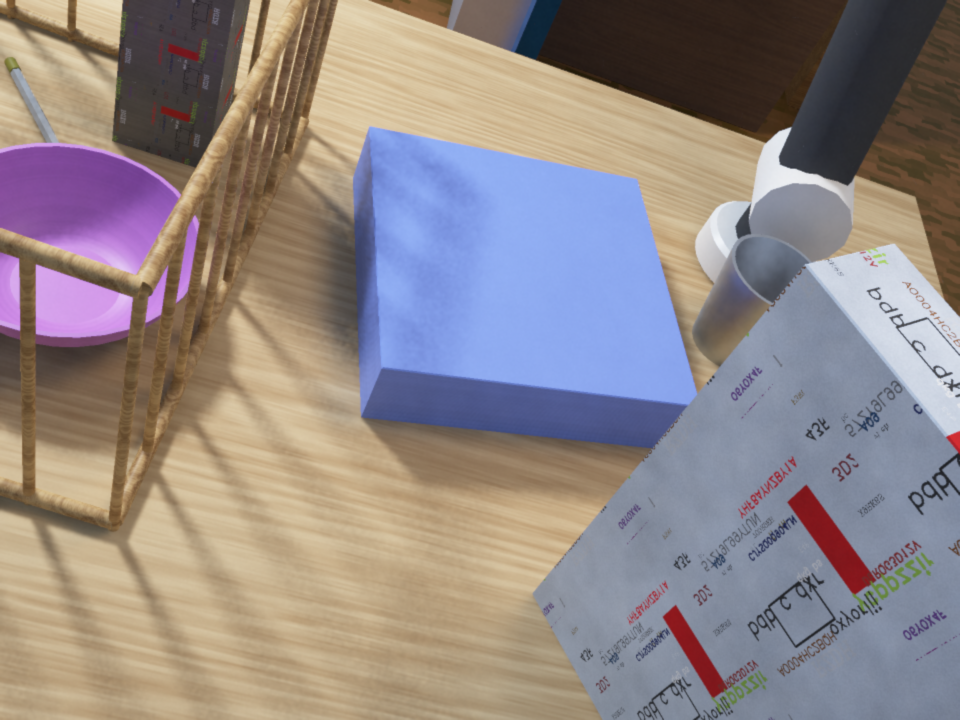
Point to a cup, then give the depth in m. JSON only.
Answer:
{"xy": [738, 299], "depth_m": 0.754}

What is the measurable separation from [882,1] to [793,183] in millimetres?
145

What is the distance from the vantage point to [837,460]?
0.411 meters

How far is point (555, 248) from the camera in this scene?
746 millimetres

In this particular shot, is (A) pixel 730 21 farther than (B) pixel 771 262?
Yes

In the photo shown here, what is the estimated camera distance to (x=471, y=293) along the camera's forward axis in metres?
0.689

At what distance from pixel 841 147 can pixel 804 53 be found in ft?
4.886

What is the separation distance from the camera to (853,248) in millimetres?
972

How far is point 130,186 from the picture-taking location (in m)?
0.674

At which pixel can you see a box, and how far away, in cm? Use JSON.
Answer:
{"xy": [511, 296], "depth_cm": 70.0}

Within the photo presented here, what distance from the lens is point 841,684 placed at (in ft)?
1.421

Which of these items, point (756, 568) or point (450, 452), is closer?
point (756, 568)

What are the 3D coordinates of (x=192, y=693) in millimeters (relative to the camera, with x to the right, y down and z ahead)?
(-148, 172, 525)

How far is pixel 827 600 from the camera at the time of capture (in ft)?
1.411

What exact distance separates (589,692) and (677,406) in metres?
0.201

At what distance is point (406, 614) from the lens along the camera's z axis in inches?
23.26

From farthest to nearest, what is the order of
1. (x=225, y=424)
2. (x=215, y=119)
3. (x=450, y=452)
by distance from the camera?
(x=215, y=119) → (x=450, y=452) → (x=225, y=424)

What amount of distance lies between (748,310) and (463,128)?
0.989 feet

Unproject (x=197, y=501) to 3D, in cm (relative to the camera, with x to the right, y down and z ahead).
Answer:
(-16.4, 8.2, 59.1)
